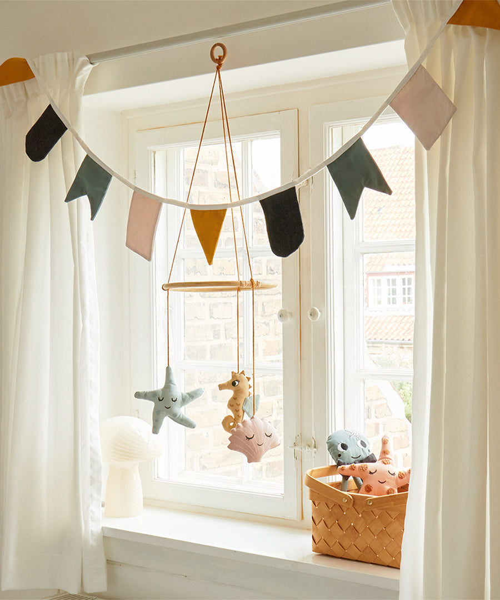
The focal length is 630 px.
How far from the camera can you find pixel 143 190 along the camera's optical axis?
158 centimetres

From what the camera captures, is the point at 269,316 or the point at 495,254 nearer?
the point at 495,254

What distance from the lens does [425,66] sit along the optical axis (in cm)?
138

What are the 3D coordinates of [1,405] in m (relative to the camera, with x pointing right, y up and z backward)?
(-0.74, -0.31, -1.88)

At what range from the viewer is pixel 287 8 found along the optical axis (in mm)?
1599

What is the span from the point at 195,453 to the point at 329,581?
66 centimetres

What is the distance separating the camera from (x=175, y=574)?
1782mm

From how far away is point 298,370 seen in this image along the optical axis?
185 cm

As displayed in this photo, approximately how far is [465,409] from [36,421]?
1184 mm

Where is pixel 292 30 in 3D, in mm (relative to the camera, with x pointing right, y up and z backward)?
(107, 679, -1594)

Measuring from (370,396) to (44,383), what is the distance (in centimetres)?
94

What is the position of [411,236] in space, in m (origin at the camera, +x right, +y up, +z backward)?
(0.45, 0.18, -1.76)

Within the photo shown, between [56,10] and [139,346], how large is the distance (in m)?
1.07

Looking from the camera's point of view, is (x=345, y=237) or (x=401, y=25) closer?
(x=401, y=25)

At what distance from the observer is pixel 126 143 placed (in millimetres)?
2121

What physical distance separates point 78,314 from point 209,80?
759 millimetres

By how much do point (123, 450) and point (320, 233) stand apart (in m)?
0.87

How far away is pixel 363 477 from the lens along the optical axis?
1.58 metres

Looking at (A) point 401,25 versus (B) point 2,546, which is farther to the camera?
(B) point 2,546

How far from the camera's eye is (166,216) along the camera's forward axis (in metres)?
2.11

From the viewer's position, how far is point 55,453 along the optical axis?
5.97 ft
